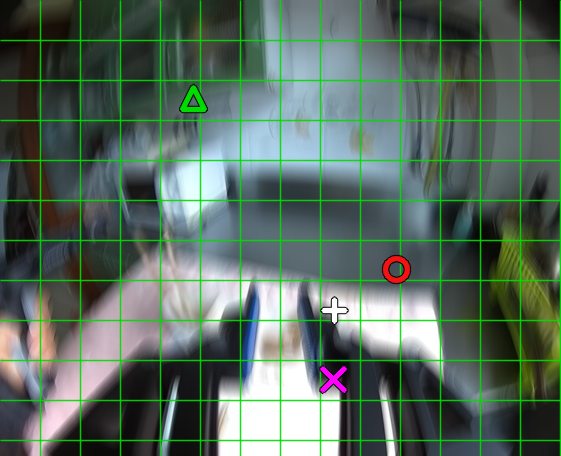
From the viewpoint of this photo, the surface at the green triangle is 26 inches away.
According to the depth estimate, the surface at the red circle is 22 inches from the camera.
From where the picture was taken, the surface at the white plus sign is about 17 inches away.
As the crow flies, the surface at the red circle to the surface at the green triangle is 33 inches.
